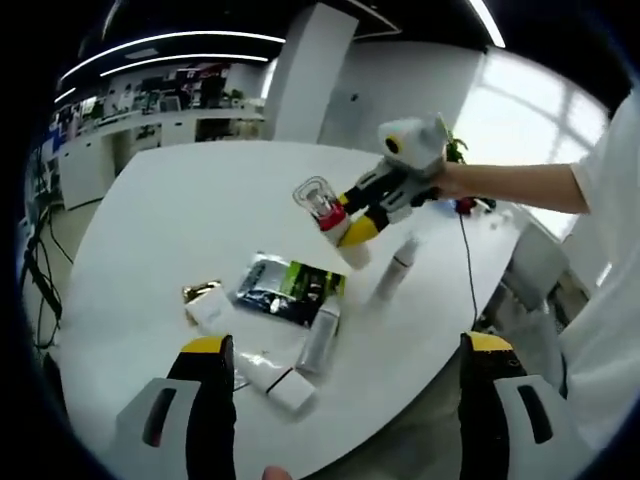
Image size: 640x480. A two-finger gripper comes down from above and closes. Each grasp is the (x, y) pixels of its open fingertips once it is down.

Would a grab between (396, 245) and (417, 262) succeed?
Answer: Yes

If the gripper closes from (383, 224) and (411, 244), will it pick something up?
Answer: No

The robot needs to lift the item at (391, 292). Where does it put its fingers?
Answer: [[389, 248], [422, 261]]

